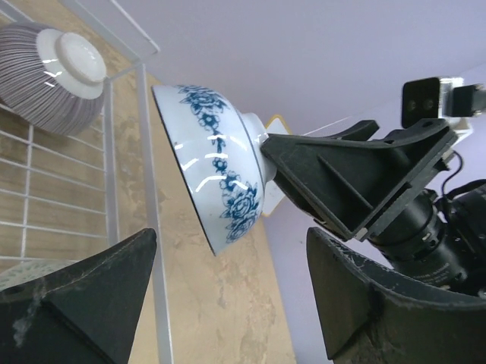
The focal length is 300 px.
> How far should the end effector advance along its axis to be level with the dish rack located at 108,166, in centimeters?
16.3 centimeters
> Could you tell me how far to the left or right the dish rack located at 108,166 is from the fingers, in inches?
left 5.9 inches
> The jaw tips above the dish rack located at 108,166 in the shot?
no
